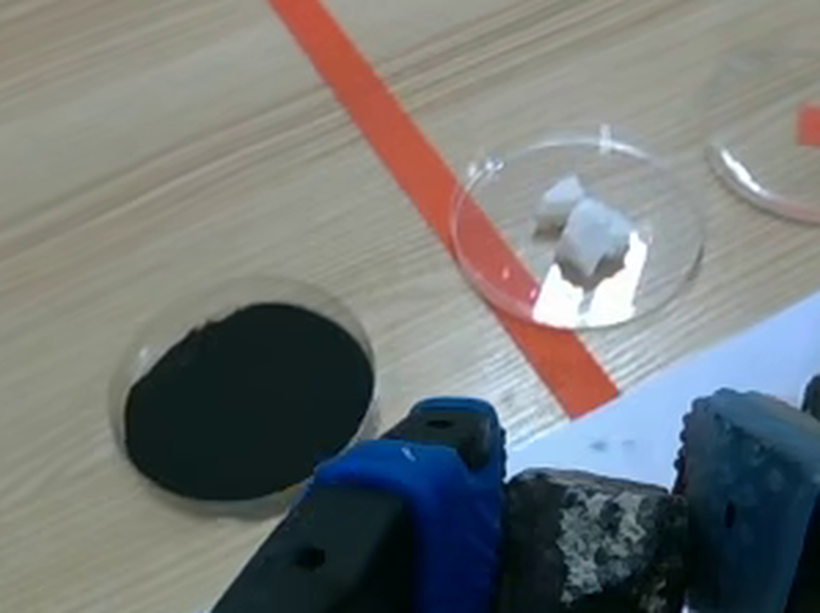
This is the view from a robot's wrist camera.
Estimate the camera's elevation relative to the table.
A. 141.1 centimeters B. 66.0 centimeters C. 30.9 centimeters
C. 30.9 centimeters
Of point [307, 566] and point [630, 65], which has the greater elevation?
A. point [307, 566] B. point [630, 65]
A. point [307, 566]
